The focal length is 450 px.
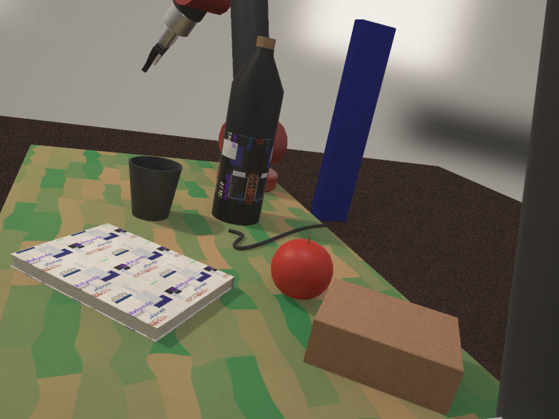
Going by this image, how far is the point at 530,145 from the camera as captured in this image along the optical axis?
0.194 metres

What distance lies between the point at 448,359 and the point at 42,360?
14.55 inches

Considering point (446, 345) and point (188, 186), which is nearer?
point (446, 345)

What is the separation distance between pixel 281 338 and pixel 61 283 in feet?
0.815

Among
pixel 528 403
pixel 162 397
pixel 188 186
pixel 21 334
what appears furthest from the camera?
pixel 188 186

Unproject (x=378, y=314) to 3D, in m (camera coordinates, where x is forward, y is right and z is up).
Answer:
(0.478, 0.106, -0.112)

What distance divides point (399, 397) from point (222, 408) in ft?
0.578

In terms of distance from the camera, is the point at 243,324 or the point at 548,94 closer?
the point at 548,94

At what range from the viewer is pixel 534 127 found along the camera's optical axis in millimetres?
192

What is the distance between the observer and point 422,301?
235.2 centimetres

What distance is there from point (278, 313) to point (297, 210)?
40.3cm

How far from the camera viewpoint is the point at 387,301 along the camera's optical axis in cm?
50.9

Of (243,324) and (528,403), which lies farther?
(243,324)

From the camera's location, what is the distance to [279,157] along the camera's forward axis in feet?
3.330

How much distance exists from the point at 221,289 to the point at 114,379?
0.183m

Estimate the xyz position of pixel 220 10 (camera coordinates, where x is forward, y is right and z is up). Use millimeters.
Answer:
(1098, -145, 488)

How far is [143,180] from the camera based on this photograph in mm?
692

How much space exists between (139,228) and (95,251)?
12.9cm

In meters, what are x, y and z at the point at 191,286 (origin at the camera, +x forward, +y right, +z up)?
(0.528, -0.103, -0.090)

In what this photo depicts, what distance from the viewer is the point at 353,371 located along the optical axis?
447 mm

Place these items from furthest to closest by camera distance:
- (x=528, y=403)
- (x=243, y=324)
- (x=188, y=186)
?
1. (x=188, y=186)
2. (x=243, y=324)
3. (x=528, y=403)

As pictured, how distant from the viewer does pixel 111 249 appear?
0.574 metres

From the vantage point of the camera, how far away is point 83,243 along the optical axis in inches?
22.59
